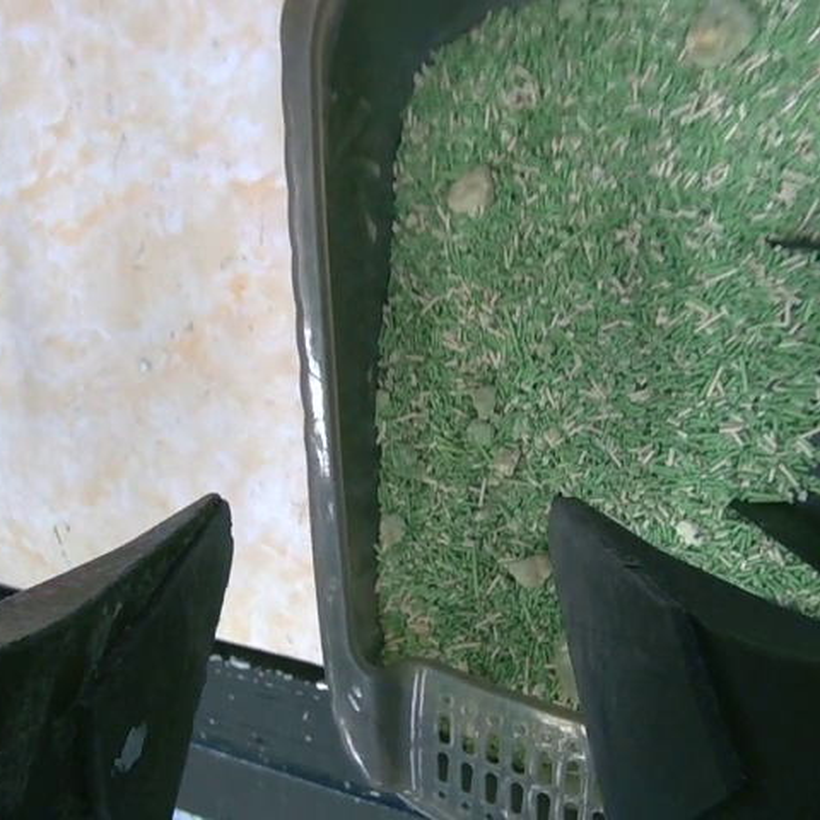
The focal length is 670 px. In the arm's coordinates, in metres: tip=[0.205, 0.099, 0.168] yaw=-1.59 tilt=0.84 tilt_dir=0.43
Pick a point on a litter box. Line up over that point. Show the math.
Litter box: pixel (436, 735)
Spot straight below the gripper: (547, 425)
Offset right in the picture ≈ -0.026 m
Offset up in the picture ≈ -0.117 m
Picture right, in the arm's axes = (cos(yaw), sin(yaw)) = (cos(-1.59), sin(-1.59)) = (-0.019, -1.000)
Picture up, in the arm's axes = (-sin(yaw), cos(yaw)) = (1.000, -0.019)
Move = offset right * picture right + offset up * picture up = -0.026 * (-0.019, -1.000) + (-0.117) * (1.000, -0.019) = (-0.117, 0.028) m
Target = tip + move = (0.205, 0.099) + (-0.117, 0.028) = (0.088, 0.127) m
Distance to move = sqrt((-0.117)^2 + 0.028^2) = 0.120 m
Lined up already (within 0.02 m)? 0.120 >= 0.02, so no
